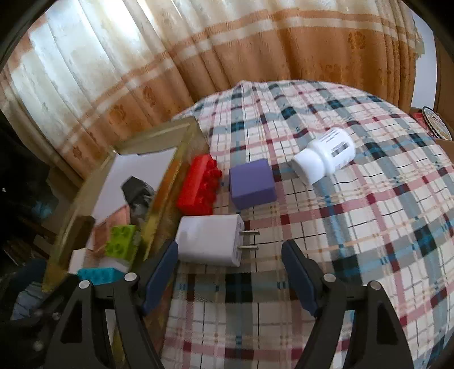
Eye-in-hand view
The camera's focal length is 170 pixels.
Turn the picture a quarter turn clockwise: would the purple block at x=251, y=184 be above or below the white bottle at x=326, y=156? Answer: above
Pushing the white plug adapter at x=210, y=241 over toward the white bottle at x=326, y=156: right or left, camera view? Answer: right
